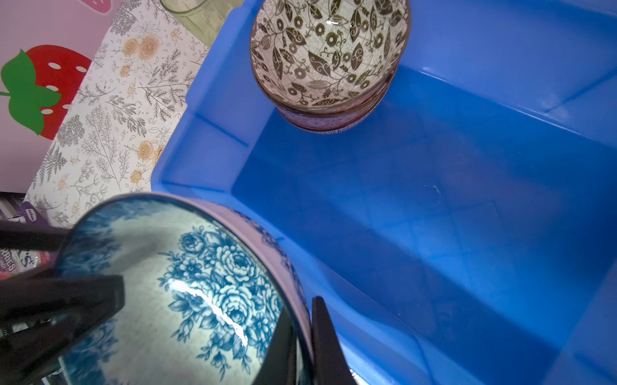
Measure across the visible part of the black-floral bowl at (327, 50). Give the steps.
Physical size ≈ 10.7 cm
Edges: (251, 66), (397, 66)
Size in pixels = 397 - 251 = 146 px
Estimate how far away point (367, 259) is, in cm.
21.9
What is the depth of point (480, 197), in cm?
20.0
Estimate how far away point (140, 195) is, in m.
0.086
